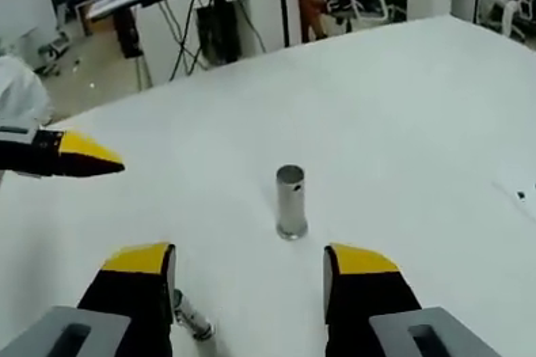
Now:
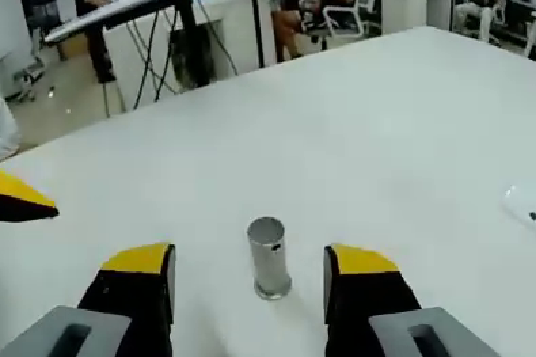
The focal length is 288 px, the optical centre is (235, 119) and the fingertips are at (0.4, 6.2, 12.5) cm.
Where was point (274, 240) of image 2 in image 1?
[296, 181]
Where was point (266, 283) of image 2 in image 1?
[287, 224]
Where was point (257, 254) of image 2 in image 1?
[281, 194]
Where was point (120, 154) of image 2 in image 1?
[157, 121]
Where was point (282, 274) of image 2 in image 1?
[301, 218]
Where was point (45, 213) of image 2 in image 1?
[111, 169]
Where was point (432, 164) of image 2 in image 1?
[434, 142]
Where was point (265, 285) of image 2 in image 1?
[285, 226]
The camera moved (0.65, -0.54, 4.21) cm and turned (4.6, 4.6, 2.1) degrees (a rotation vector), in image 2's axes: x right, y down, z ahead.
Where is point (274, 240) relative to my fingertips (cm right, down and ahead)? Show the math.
Same point in image 1: (296, 181)
Lens distortion: too large to triangulate
Depth by eye ≈ 13.2 cm
Right of the camera ≈ 1.9 cm
Down from the camera ≈ 6.0 cm
Offset = (right, down, depth) - fingertips = (1.9, 6.0, 13.2) - (0.4, 6.2, 12.5) = (1.5, -0.2, 0.7) cm
Would the fingertips close on that exact spot? maybe
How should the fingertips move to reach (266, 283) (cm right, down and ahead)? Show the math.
Same point in image 1: (287, 224)
Lens distortion: too large to triangulate
Depth by eye ≈ 15.2 cm
Right of the camera ≈ 1.9 cm
Down from the camera ≈ 9.8 cm
Offset = (right, down, depth) - fingertips = (1.9, 9.8, 15.2) - (0.4, 6.2, 12.5) = (1.5, 3.6, 2.7) cm
Would the fingertips close on that exact spot? no
